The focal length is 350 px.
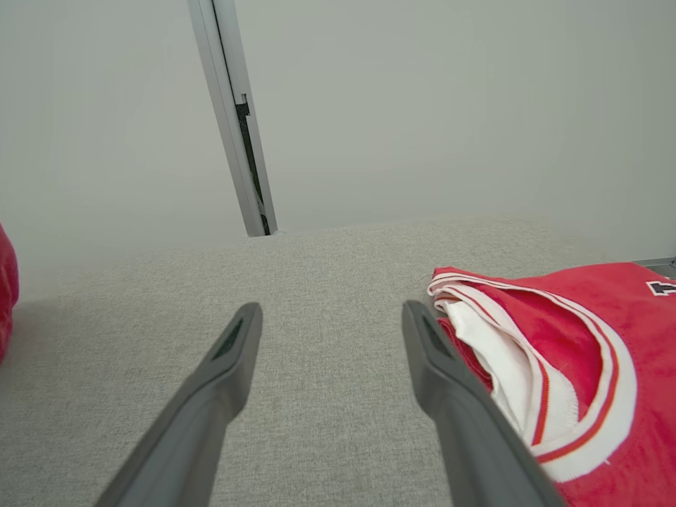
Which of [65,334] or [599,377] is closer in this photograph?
[599,377]

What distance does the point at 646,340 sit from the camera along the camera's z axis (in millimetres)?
195

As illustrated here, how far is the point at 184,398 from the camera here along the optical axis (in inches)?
2.75

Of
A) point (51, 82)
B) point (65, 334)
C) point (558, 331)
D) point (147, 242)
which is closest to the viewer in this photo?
point (558, 331)

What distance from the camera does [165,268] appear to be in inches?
14.03

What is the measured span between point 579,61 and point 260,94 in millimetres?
529

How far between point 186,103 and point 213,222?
217 mm

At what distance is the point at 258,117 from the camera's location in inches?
23.04

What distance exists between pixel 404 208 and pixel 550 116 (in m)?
0.297

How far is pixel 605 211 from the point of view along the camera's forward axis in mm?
732

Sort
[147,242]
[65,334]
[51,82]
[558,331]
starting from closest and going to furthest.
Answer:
[558,331]
[65,334]
[51,82]
[147,242]

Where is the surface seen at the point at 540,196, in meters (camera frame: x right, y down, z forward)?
(0.401, -0.114, 0.701)

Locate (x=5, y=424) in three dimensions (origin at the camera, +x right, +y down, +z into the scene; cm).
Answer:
(-20.4, 10.5, 19.8)

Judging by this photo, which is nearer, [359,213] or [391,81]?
[391,81]

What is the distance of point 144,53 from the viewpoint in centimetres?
51.1

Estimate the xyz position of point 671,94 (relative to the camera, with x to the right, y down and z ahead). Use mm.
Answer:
(593, -283, 611)

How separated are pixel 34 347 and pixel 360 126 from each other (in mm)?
533

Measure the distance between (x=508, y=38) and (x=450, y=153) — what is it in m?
0.193

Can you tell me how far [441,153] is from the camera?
64.0 centimetres

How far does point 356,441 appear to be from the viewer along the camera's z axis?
7.20 inches

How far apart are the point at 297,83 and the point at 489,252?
1.348 feet

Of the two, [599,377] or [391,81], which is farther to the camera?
[391,81]

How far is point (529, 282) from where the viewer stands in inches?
10.07
